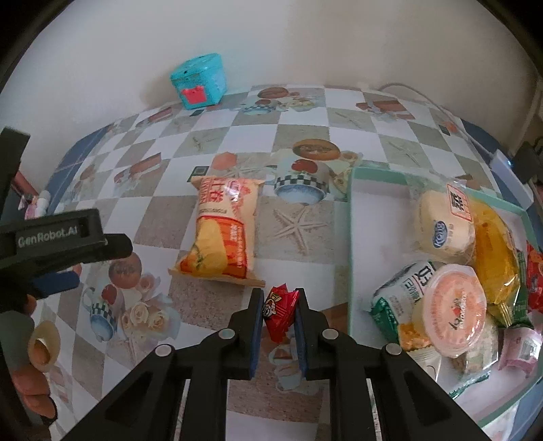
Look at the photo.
Question: Give the pixel coordinates of an orange snack bag.
Answer: x=222, y=231

Question: Work out how far the small red snack packet at x=280, y=312 is from the camera's viewpoint. I need it in meters. Number only.
Answer: 0.106

Question: Find a turquoise toy box. Give the pixel, then the depth in meters.
Answer: x=199, y=81, 0.245 metres

Question: For this image, determine the depth of the surface at x=157, y=274. I need it in meters. Number only.
Answer: 0.163

Question: What is the distance between the camera and the surface at x=250, y=77? I need it in meters. Number only.
Answer: 0.302

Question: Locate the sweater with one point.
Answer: sweater not visible

